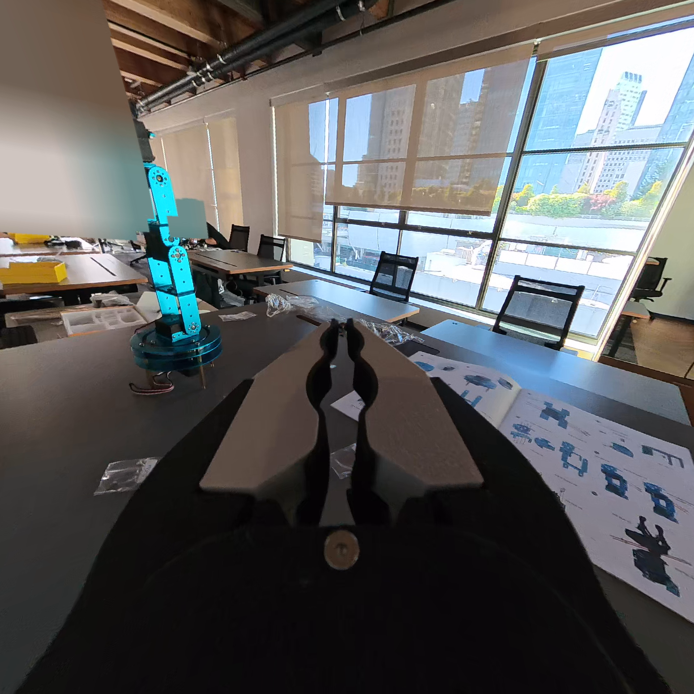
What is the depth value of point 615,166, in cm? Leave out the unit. 246.8
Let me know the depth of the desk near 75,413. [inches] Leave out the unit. 14.9
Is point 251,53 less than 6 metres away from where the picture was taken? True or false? True
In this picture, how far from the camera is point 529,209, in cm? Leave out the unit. 293.7
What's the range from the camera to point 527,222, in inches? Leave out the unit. 117.3
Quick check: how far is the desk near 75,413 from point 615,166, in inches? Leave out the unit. 146.7
